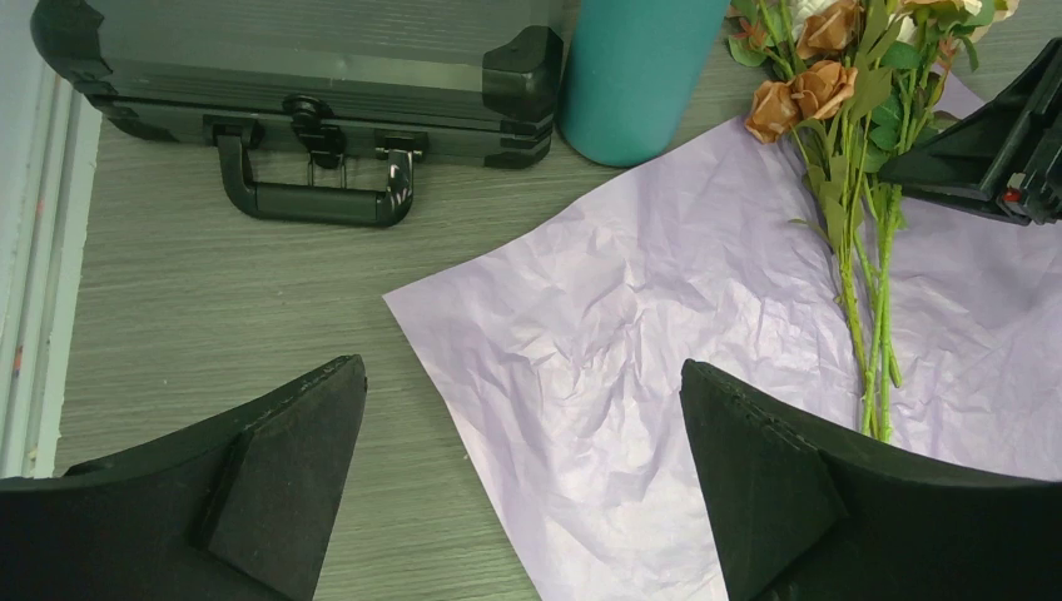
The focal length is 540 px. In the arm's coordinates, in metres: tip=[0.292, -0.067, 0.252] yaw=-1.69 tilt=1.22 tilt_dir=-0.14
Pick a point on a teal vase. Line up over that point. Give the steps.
Teal vase: pixel (643, 40)
Where the gripper would land: (507, 441)
Error right in the picture ≈ 0.076 m
Error up in the picture ≈ 0.222 m
Picture right, in the arm's axes = (cos(yaw), sin(yaw)) = (cos(-1.69), sin(-1.69)) = (-0.119, -0.993)
Picture up, in the arm's axes = (-sin(yaw), cos(yaw)) = (0.993, -0.119)
Move = error right · picture right + error up · picture up = 0.076 · (-0.119, -0.993) + 0.222 · (0.993, -0.119) = (0.211, -0.102) m
Target = tip + move = (0.292, -0.067) + (0.211, -0.102) = (0.503, -0.169) m
Distance to move = √(0.211² + (-0.102)²) = 0.234 m
Lined up to begin with (within 0.02 m)? 0.234 ≥ 0.02, so no
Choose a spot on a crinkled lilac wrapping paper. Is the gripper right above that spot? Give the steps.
Crinkled lilac wrapping paper: pixel (669, 274)
Where the gripper would land: (507, 441)
Error right in the picture ≈ 0.118 m
Error up in the picture ≈ 0.120 m
Picture right, in the arm's axes = (cos(yaw), sin(yaw)) = (cos(-1.69), sin(-1.69)) = (-0.119, -0.993)
Picture up, in the arm's axes = (-sin(yaw), cos(yaw)) = (0.993, -0.119)
Move = error right · picture right + error up · picture up = 0.118 · (-0.119, -0.993) + 0.120 · (0.993, -0.119) = (0.105, -0.131) m
Target = tip + move = (0.292, -0.067) + (0.105, -0.131) = (0.397, -0.198) m
Distance to move = √(0.105² + (-0.131)²) = 0.168 m
Lined up (within 0.02 m)? 0.168 ≥ 0.02, so no
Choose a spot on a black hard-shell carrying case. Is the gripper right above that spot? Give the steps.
Black hard-shell carrying case: pixel (403, 82)
Where the gripper would land: (507, 441)
Error right in the picture ≈ -0.070 m
Error up in the picture ≈ 0.211 m
Picture right, in the arm's axes = (cos(yaw), sin(yaw)) = (cos(-1.69), sin(-1.69)) = (-0.119, -0.993)
Picture up, in the arm's axes = (-sin(yaw), cos(yaw)) = (0.993, -0.119)
Move = error right · picture right + error up · picture up = -0.070 · (-0.119, -0.993) + 0.211 · (0.993, -0.119) = (0.218, 0.044) m
Target = tip + move = (0.292, -0.067) + (0.218, 0.044) = (0.510, -0.023) m
Distance to move = √(0.218² + 0.044²) = 0.222 m
Lined up (within 0.02 m)? 0.222 ≥ 0.02, so no
